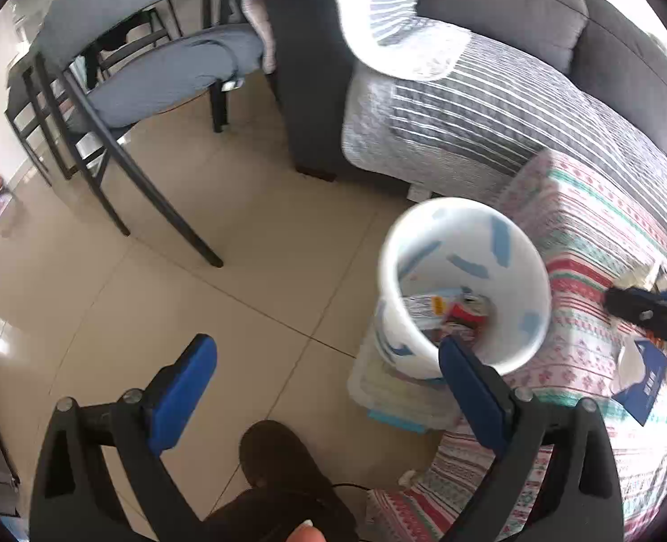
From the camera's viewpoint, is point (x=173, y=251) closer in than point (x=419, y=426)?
no
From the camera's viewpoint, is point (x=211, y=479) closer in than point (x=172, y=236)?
yes
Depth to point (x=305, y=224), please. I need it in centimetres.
65.3cm
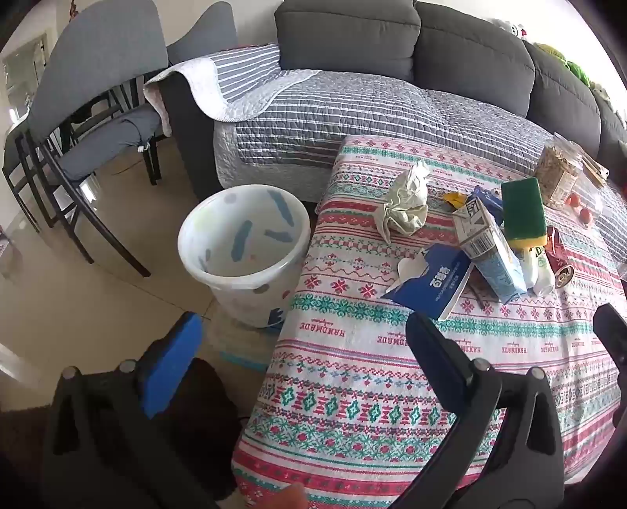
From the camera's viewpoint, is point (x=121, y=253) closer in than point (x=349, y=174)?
no
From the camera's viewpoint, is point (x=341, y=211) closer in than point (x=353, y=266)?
no
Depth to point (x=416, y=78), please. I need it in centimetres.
70.2cm
